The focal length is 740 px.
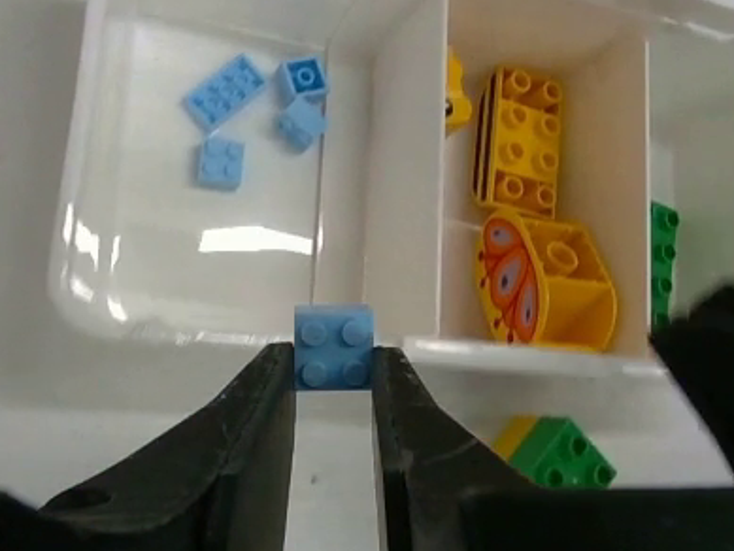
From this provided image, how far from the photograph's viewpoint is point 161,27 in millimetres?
280

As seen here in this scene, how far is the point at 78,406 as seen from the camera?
9.99 inches

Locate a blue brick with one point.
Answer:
(334,346)

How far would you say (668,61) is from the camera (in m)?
0.301

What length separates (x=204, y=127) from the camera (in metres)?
0.280

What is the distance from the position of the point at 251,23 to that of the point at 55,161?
0.294 ft

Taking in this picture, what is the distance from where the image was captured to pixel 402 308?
25.4 cm

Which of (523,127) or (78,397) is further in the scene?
(523,127)

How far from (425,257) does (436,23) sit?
0.268 feet

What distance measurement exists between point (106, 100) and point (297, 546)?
0.174 metres

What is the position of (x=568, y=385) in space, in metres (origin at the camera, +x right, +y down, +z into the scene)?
(0.090, 0.049, 0.328)

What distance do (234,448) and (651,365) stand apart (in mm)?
173

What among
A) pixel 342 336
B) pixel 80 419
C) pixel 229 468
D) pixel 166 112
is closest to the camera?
pixel 229 468

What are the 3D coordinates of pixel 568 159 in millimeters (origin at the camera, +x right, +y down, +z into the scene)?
(86, -49, 314)

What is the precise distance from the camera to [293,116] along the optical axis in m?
0.279

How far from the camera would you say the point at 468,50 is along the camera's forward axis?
300 millimetres

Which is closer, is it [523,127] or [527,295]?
[527,295]

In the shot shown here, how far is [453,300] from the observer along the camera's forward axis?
1.010 ft
